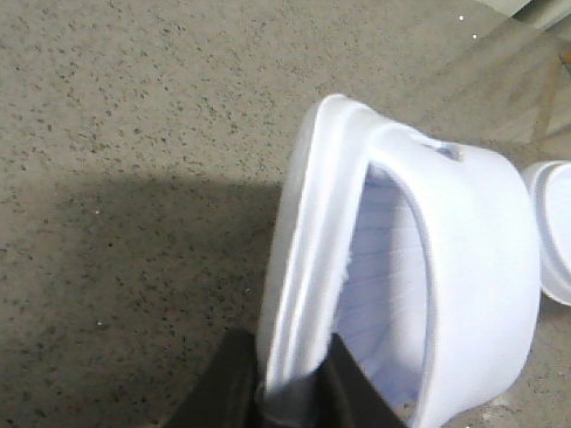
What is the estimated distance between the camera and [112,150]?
0.877 feet

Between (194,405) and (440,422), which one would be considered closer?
(194,405)

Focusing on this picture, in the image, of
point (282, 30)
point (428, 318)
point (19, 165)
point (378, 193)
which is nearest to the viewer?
point (428, 318)

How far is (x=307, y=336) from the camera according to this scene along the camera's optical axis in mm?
95

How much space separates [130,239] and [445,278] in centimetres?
16.0

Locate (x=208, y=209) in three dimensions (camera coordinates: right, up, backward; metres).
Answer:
(-0.039, 0.002, -0.290)

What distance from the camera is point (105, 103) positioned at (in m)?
0.28

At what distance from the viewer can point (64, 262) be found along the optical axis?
0.748 feet

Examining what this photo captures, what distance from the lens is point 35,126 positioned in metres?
0.25

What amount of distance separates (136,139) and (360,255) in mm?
157

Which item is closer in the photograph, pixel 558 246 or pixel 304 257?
pixel 304 257

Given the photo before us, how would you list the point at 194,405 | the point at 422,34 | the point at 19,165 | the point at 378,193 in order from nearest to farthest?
the point at 194,405
the point at 378,193
the point at 19,165
the point at 422,34

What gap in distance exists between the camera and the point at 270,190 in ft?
1.07

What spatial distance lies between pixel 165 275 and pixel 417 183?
15.6 cm

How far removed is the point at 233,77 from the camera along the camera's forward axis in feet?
1.15

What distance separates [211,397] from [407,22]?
0.55 metres

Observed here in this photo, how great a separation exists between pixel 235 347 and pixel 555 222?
269 mm

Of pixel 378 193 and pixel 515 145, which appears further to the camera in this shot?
pixel 515 145

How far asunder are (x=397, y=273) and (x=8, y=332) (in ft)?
0.45

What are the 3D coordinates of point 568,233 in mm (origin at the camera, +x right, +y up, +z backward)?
(158, -11, -325)

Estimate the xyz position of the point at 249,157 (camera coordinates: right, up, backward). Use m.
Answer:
(-0.020, 0.032, -0.328)

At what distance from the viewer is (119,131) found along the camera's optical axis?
275 mm

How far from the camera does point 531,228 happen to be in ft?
0.53
